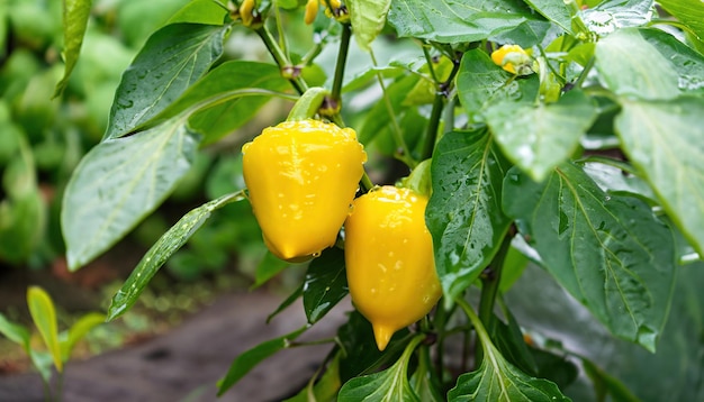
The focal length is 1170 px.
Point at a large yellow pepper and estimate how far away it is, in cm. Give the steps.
Location: (390, 259)
Edge pixels: (385, 347), (386, 186)
Size in the image = sqrt((386 - 385)^2 + (347 - 186)^2) = 161 px
True size ≈ 8.3 cm
Depth = focal length * true size / size in the image = 1170 * 8.3 / 161 = 60.3 cm
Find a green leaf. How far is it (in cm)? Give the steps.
Location: (598, 249)
Edge pixels: (515, 168), (666, 317)
Size in the image = sqrt((666 - 515)^2 + (317 - 168)^2) = 212 px
True size ≈ 10.1 cm
Depth = focal length * true size / size in the image = 1170 * 10.1 / 212 = 55.7 cm
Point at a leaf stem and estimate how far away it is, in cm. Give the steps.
Location: (341, 64)
Edge pixels: (335, 108), (346, 24)
Size in the image = sqrt((346 - 335)^2 + (108 - 24)^2) = 85 px
True size ≈ 4.8 cm
Depth = focal length * true size / size in the image = 1170 * 4.8 / 85 = 66.1 cm
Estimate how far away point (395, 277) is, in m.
0.60
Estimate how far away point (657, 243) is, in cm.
55.8
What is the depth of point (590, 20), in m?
0.61
